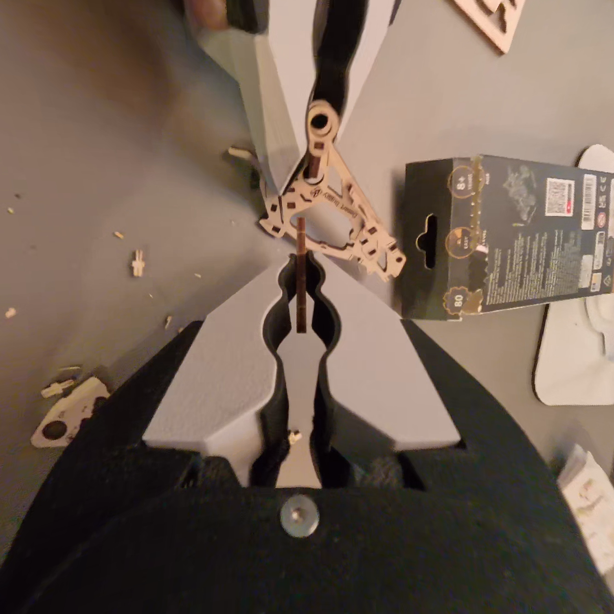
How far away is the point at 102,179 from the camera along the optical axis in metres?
0.131

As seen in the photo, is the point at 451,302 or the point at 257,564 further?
the point at 451,302

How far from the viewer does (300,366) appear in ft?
0.606

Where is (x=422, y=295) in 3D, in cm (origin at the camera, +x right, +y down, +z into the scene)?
(6.9, -0.8, 19.6)

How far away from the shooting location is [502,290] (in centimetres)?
20.8

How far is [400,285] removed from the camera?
20.7 cm

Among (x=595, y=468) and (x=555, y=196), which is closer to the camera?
(x=555, y=196)

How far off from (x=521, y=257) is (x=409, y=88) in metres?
0.126

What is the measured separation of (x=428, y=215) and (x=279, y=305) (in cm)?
12.7

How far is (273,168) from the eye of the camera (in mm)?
130

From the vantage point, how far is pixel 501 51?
214 millimetres

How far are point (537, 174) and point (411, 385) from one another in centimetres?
20.3

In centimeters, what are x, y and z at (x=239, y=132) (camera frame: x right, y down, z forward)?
(-3.2, -8.4, 15.1)

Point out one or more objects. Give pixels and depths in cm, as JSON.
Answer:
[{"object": "thin brown wooden pin", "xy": [301, 275], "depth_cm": 13.0}]

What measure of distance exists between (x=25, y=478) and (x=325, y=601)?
15.2 cm

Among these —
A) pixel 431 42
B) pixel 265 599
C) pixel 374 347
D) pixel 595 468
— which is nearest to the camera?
pixel 265 599

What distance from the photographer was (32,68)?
4.56 inches

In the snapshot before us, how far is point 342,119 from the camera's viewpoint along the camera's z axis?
0.132 m
